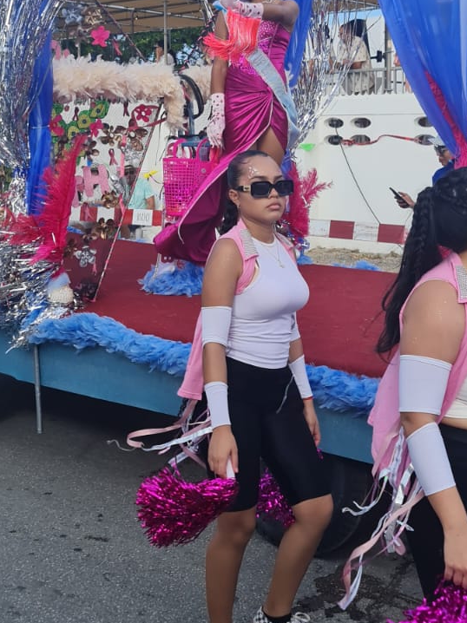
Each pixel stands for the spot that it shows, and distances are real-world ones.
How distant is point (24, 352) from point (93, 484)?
0.75 m

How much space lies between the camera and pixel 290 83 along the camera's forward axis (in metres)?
6.49

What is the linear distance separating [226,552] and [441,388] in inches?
43.7

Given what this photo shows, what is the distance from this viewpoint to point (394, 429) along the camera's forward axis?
2.37m

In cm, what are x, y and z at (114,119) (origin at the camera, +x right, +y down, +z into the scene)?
(-108, -174, 807)

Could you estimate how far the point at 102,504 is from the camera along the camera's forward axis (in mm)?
4420

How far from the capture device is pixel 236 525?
9.48 ft

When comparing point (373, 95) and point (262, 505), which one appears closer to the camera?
point (262, 505)

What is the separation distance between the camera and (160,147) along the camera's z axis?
782 cm

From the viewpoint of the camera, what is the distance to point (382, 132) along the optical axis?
11.0 meters

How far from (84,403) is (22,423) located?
0.52 m

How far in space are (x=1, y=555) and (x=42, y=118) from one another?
6.86 ft

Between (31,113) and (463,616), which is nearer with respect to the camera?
(463,616)

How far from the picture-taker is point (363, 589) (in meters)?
3.62

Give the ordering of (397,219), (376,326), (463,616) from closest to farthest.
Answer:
(463,616) → (376,326) → (397,219)

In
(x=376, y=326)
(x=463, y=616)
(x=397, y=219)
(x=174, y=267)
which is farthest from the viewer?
(x=397, y=219)

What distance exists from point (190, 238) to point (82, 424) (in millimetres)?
1402

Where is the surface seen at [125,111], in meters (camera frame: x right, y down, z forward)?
(-0.73, -1.35, 6.03)

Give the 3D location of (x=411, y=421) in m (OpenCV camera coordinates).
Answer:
(0.40, 0.24, 2.11)

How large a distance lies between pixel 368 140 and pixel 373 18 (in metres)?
2.48

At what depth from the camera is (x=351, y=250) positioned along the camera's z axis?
11334 mm

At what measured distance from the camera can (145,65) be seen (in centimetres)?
534
